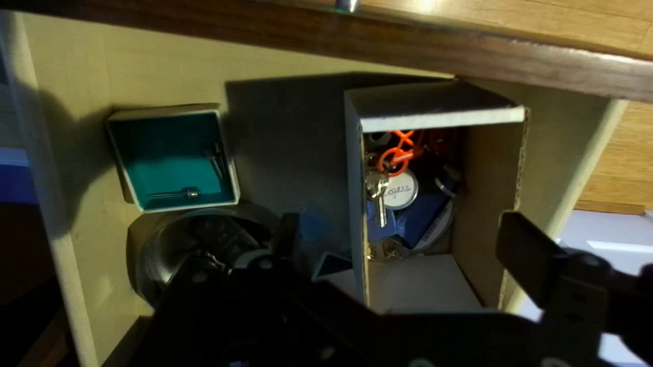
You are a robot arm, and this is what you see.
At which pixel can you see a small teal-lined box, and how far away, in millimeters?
(173, 158), 260 mm

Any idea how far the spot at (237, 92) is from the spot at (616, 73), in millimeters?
206 mm.

